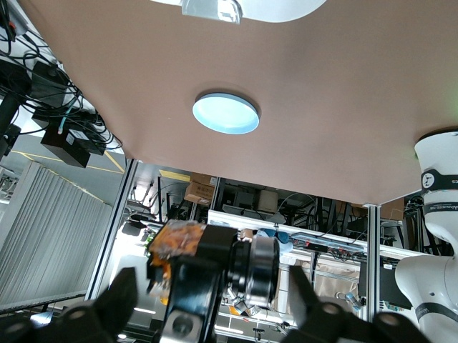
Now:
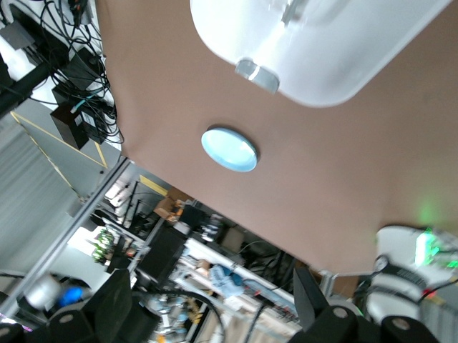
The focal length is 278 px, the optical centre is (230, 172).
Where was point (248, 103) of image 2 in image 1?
[225, 54]
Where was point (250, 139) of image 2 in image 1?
[242, 95]
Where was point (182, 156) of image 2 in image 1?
[183, 139]
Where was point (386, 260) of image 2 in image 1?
[435, 173]
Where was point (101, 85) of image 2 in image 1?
[73, 95]
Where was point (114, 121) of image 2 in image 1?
[104, 127]
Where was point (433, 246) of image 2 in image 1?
out of view
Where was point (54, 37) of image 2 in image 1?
[5, 62]
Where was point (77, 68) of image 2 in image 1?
[42, 86]
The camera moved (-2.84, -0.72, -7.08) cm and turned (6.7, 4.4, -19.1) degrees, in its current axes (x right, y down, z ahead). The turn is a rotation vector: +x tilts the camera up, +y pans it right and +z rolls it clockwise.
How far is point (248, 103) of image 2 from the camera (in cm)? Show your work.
Match in image 1: (225, 54)
Lens distortion: small
Without the rotation = (225, 54) rotated by (-6.7, -4.4, 19.1) degrees = (237, 91)
Parallax in y = 91 − 103 = -12 px
Pixels from centre = 91 − 172 = -81 px
Depth = (focal length × move down − pixels from centre × move ahead) ÷ parallax = (278 × (-0.72) − (-81) × (-7.08)) ÷ (-12) = (-200.16 − 573.48) ÷ (-12) = -773.64 ÷ (-12) = 64.5 cm
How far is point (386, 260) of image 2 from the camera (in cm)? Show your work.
Match in image 1: (435, 173)
Lens distortion: small
Without the rotation = (435, 173) rotated by (-6.7, -4.4, 19.1) degrees = (392, 266)
Parallax in x = 392 − 386 = 6 px, too small to triangulate
Depth ≈ 73.4 cm
